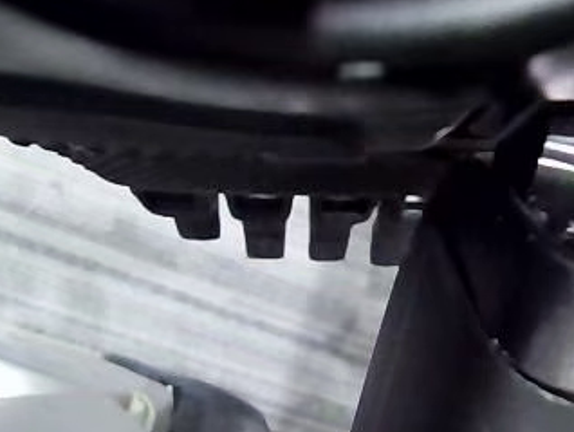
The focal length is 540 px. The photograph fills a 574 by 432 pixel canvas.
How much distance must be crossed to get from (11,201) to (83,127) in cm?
61.0

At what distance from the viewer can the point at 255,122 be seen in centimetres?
5.2

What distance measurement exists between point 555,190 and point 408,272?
0.062 ft

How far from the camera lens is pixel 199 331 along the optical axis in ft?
1.957

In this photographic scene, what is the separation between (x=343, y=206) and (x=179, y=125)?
0.056 metres

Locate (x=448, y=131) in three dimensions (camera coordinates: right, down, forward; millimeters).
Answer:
(15, -8, 54)

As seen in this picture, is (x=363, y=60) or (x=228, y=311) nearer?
(x=363, y=60)

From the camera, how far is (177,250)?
0.612m

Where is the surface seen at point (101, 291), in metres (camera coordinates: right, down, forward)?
(-0.201, 0.084, 0.594)

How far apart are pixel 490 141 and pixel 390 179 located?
0.77 inches

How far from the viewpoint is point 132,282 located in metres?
0.599

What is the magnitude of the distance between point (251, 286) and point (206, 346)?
0.276 ft

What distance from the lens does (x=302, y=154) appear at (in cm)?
5.8

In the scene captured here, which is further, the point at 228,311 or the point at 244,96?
the point at 228,311

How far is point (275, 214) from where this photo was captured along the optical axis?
12.2 centimetres

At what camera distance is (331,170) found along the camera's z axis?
2.77 inches

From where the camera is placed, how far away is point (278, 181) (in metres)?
0.074

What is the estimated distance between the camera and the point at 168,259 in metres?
0.609

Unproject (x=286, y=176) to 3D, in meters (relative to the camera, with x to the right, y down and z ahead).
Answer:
(0.000, -0.005, 0.072)

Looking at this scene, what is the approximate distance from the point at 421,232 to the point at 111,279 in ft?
1.900

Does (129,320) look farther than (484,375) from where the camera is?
Yes
